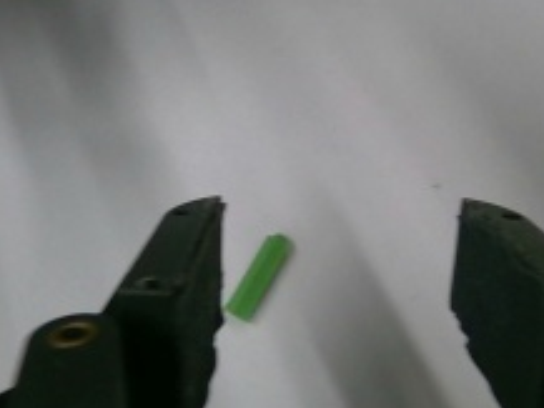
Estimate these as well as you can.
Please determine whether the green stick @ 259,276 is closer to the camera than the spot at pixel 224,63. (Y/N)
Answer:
Y
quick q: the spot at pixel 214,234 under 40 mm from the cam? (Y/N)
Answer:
N
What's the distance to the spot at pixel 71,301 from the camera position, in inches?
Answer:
around 6 in
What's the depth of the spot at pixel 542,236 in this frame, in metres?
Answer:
around 0.08 m
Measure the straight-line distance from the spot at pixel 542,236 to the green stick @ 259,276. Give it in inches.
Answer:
around 3 in
